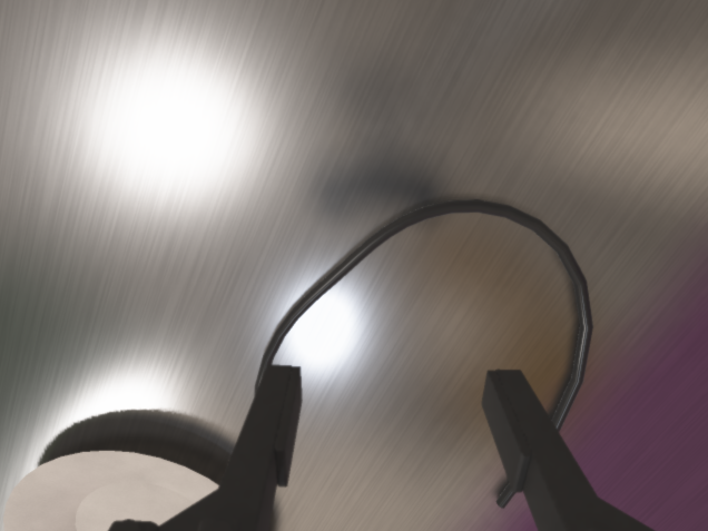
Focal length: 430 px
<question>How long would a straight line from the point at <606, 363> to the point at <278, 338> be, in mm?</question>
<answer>approx. 160 millimetres</answer>
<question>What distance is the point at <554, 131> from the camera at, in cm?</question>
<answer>approx. 17.3 centimetres</answer>
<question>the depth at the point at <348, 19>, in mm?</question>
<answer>approx. 161 millimetres</answer>
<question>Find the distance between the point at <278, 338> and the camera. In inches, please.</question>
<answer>approx. 8.1 inches</answer>
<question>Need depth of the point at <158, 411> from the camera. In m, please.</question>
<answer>approx. 0.232 metres</answer>
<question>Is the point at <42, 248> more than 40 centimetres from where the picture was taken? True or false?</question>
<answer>false</answer>
